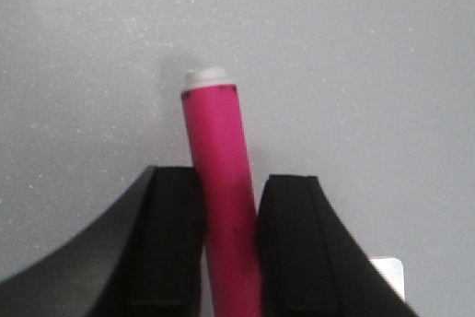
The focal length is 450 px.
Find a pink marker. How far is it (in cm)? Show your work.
Position in the image: (210, 96)
Endpoints: (206, 212), (254, 205)
Apparent size = √((254 - 206)² + (212 - 205)²) = 49 px
True size ≈ 1.2 cm
Depth = focal length × true size / apparent size = 450 × 1.2 / 49 = 11.0 cm
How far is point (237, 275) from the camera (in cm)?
10.8
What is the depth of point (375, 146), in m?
0.14
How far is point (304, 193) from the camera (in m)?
0.10
